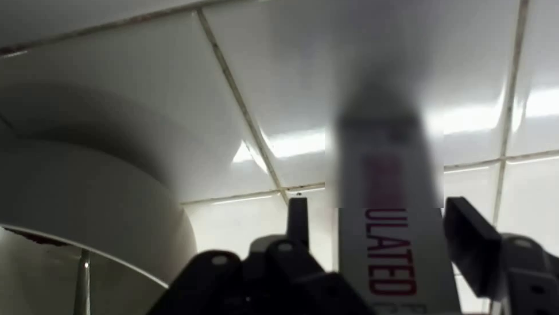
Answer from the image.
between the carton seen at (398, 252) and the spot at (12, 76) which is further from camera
the spot at (12, 76)
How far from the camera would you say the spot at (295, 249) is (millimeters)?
122 mm
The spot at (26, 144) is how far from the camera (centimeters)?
18.9 cm
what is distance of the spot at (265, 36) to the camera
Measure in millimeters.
157 mm
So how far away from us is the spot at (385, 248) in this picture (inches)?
5.6 in
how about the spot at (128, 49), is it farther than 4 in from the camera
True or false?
true
